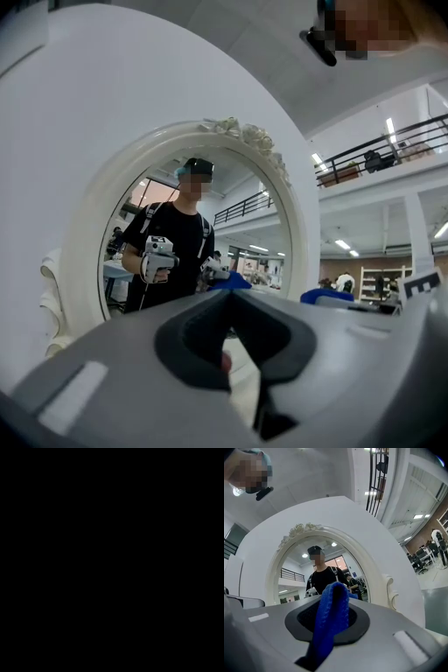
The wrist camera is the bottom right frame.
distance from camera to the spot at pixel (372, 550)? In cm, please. 27.4 centimeters
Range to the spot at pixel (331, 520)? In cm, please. 38.6 centimeters
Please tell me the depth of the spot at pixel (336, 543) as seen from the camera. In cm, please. 31.6 centimeters
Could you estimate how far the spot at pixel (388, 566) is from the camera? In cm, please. 23.9 centimeters
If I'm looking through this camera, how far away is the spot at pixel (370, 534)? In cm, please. 31.9 centimeters
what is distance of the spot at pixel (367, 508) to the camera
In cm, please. 256.1 centimeters
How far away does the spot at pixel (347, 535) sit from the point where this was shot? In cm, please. 27.5 centimeters
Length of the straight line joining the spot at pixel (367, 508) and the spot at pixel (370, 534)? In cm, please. 345.8 centimeters
